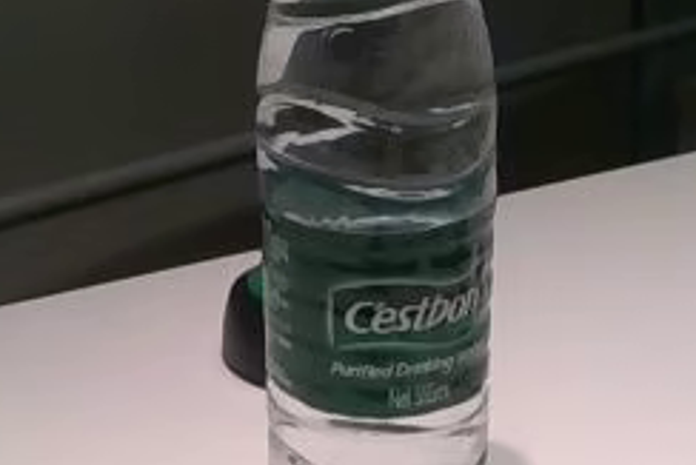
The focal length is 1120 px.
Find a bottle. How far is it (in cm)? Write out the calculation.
Pixel: (375, 58)
Endpoints: (263, 193), (494, 193)
Size in the image = 494 − 263 = 231 px
Physical size ≈ 6.0 cm
Distance from the camera = focal length × physical size / size in the image = 1120 × 6.0 / 231 = 29.1 cm
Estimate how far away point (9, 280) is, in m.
1.084
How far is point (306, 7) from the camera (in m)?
0.277
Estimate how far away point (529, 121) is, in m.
1.379
